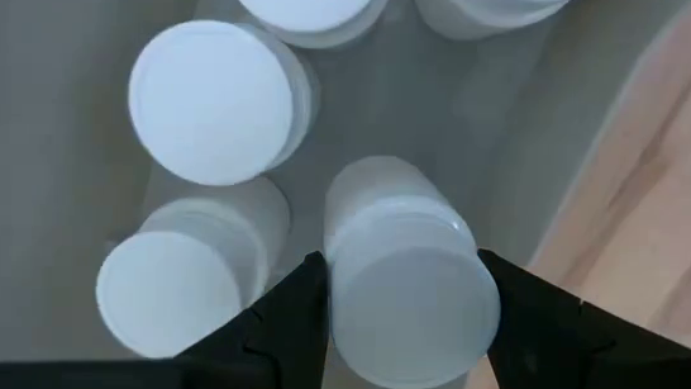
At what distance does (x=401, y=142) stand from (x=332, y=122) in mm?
29

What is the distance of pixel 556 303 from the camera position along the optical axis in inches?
2.86

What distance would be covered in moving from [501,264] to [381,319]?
1.31 inches

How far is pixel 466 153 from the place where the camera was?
0.163 m

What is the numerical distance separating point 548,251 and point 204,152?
0.150 meters

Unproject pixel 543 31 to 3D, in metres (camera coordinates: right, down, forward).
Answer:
(0.074, -0.061, 0.149)

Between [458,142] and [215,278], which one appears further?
[458,142]

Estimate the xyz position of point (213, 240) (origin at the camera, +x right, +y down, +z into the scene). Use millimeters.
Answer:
(-32, 11, 99)

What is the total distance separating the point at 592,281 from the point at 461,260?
13.4cm

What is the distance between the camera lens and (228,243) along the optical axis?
0.103 metres

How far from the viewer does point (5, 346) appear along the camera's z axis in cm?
11.4

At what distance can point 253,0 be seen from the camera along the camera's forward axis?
0.081m

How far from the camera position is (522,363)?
3.03 inches

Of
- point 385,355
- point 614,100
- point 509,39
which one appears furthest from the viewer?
point 509,39

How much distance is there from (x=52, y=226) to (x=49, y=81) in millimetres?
43

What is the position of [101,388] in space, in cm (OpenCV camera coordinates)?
(-2.1, 1.7, 3.6)

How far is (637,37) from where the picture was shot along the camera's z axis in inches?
4.15

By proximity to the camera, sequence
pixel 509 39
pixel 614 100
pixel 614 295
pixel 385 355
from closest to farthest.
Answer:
pixel 385 355 → pixel 614 100 → pixel 509 39 → pixel 614 295

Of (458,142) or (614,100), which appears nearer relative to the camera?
(614,100)

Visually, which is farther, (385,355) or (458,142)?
(458,142)

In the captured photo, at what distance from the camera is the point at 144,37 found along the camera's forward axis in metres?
0.128

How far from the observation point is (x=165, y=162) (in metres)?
0.091

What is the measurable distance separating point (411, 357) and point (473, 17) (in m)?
0.081
